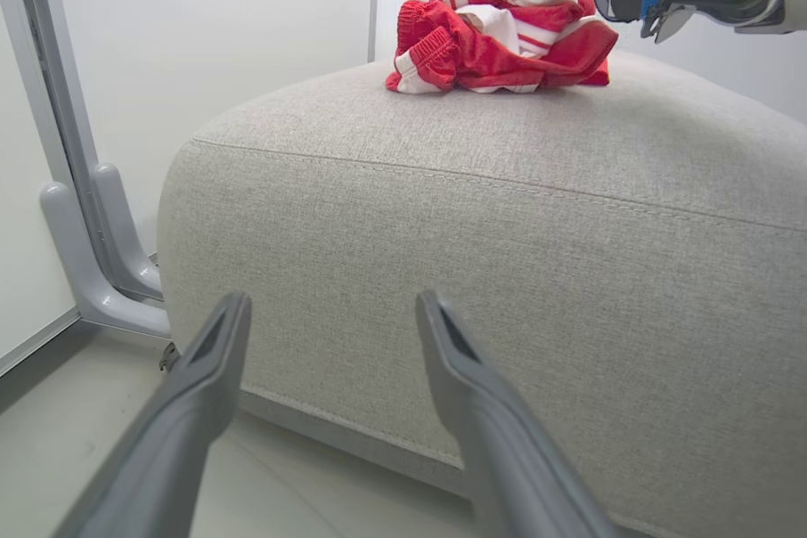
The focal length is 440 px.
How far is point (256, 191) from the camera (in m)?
0.319
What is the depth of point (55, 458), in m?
0.464
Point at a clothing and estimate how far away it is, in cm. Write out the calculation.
Pixel: (506, 30)
Edge pixels: (398, 29), (613, 29)
Size in the image = 613 - 398 = 215 px
Real size ≈ 16.1 cm
Depth = focal length * real size / size in the image = 440 * 16.1 / 215 = 32.9 cm
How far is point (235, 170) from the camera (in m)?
0.329
